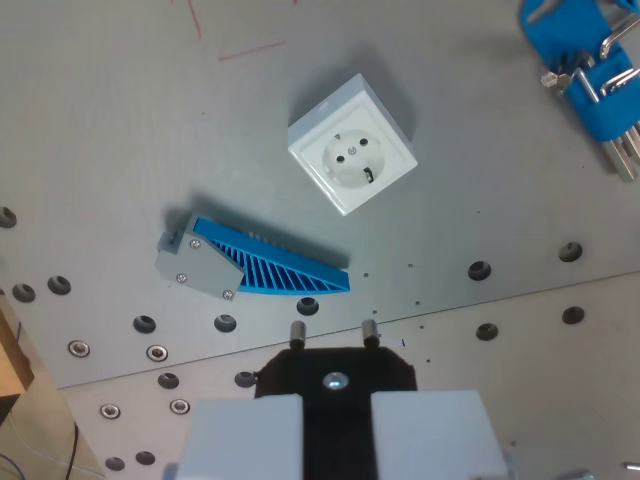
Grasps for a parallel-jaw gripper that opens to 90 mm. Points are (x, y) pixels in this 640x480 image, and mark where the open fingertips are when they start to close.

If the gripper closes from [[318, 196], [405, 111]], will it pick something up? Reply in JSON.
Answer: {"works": true}

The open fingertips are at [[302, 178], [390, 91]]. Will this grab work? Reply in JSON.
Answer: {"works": true}

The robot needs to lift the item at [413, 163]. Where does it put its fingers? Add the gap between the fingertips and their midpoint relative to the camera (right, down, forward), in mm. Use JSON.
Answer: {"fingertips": [[303, 178], [401, 105]], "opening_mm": 82, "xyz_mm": [20, -73, 407]}

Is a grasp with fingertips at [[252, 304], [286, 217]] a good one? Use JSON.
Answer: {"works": true}

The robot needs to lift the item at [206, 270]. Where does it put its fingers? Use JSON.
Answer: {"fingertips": [[239, 295], [270, 230]]}

